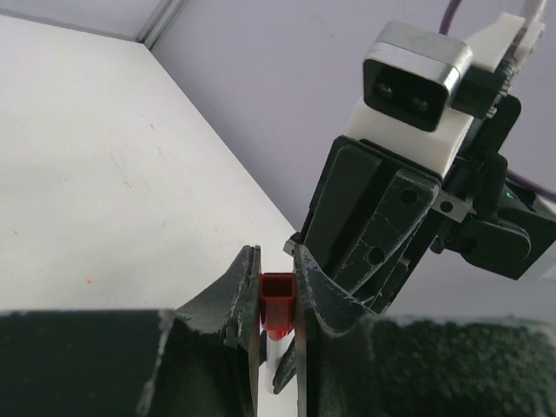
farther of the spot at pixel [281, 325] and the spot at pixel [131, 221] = the spot at pixel [131, 221]
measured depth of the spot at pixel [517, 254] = 23.9 cm
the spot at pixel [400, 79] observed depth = 15.0 cm
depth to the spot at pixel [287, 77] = 66.4 cm
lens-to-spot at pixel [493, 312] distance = 66.9 cm
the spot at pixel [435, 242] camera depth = 26.1 cm
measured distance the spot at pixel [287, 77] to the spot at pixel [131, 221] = 42.2 cm
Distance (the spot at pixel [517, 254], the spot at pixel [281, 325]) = 20.2 cm
